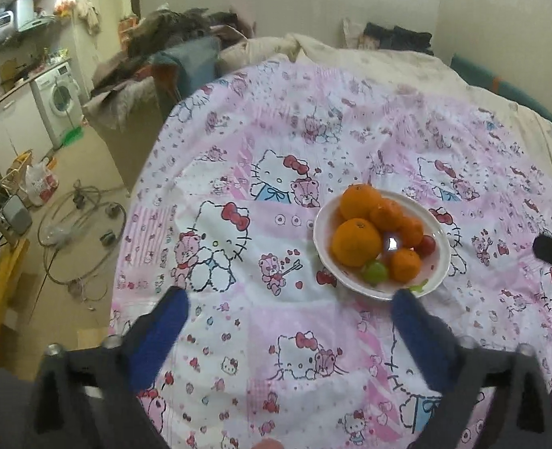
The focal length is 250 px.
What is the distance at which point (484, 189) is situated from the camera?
0.355 metres

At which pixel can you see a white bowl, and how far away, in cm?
[439, 267], 27.0 cm

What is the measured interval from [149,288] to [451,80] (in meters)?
1.421

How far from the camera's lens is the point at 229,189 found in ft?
1.168

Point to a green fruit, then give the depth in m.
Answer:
[375, 272], 0.272 m

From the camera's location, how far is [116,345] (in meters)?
0.064

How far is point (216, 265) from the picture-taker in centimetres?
28.0

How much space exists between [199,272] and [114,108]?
65.9 cm

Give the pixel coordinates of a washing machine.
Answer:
[59,98]

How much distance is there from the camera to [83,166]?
1.360 m

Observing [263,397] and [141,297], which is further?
[141,297]

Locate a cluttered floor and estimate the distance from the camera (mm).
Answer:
(79, 218), 1021 mm

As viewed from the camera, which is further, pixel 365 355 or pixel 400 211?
pixel 400 211

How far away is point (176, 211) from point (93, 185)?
1324mm

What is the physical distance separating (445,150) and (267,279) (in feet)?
1.657

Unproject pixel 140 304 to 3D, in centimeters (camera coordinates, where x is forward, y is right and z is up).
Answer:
(26.5, -17.0, -10.0)

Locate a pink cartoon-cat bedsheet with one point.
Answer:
[287,364]

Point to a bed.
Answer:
(407, 66)

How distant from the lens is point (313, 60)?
77.7 centimetres

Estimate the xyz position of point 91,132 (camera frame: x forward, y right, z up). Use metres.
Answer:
(1.735, -1.760, 0.848)

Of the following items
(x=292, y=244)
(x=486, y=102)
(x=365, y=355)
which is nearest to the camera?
(x=365, y=355)

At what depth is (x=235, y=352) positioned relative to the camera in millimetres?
216

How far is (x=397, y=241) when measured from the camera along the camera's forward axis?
291 millimetres
